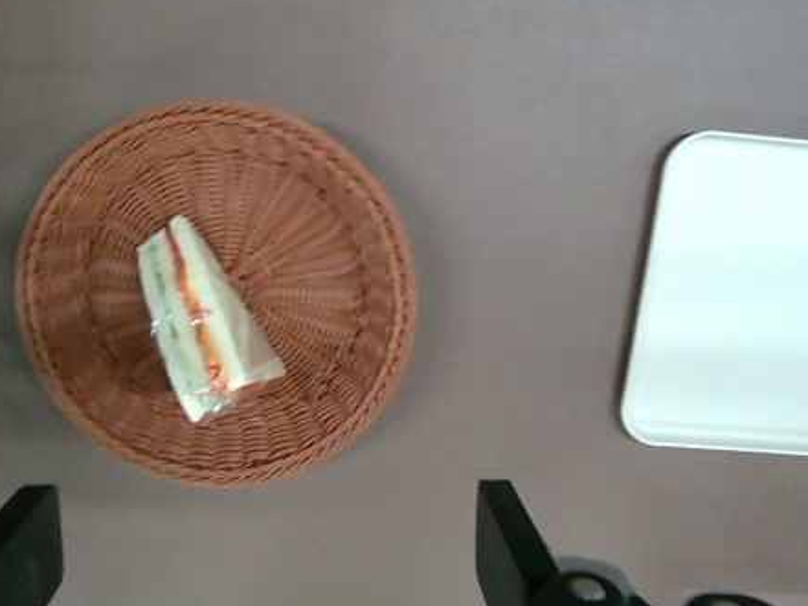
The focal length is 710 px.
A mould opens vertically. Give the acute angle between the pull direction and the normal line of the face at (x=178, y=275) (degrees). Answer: 45
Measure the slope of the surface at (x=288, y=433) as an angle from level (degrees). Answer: 55
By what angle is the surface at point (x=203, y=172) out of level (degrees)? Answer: 4
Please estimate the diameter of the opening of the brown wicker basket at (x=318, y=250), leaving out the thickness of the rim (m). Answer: 0.272
